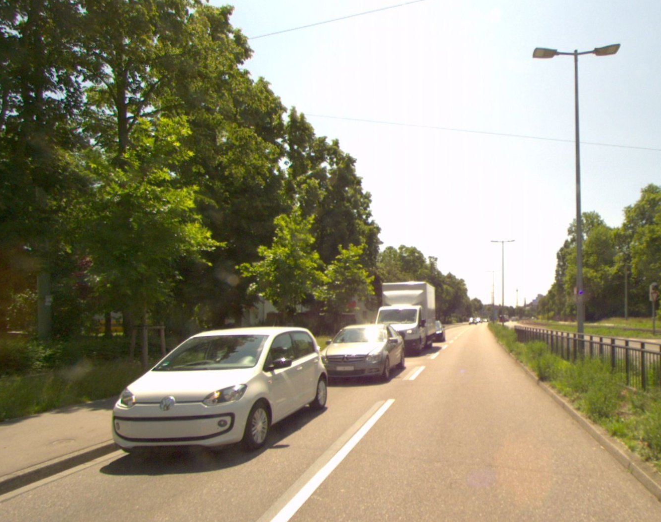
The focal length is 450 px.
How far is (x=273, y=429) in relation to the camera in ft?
20.0

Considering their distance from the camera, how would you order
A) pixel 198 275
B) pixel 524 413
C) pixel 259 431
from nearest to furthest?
1. pixel 259 431
2. pixel 524 413
3. pixel 198 275

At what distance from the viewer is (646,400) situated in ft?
18.0

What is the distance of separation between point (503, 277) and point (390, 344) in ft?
104

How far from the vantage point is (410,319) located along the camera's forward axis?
20089mm

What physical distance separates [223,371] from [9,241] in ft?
26.9

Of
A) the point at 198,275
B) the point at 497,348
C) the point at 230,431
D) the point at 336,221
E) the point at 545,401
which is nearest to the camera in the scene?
the point at 230,431

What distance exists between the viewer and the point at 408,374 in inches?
505

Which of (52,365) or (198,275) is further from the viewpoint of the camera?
(198,275)

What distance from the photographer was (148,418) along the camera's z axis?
18.1ft

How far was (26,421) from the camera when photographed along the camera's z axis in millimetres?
8356

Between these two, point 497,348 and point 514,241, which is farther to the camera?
point 514,241

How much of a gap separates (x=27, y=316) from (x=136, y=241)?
26.2 feet

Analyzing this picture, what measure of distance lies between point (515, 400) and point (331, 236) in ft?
104

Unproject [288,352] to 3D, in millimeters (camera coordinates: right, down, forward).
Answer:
(-567, 1401, 7191)

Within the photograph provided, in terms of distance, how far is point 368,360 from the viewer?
10.8 metres

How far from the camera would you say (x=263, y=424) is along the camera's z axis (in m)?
5.90

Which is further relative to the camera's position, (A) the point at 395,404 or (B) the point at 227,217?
(B) the point at 227,217

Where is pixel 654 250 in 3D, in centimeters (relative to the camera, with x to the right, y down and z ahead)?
(4710, -232, 5756)

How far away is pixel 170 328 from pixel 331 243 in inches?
826

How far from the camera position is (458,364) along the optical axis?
1480 cm

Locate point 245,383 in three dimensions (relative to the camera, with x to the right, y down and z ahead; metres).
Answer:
(-0.96, 1.51, 5.86)

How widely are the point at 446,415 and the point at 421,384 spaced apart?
3.68 metres
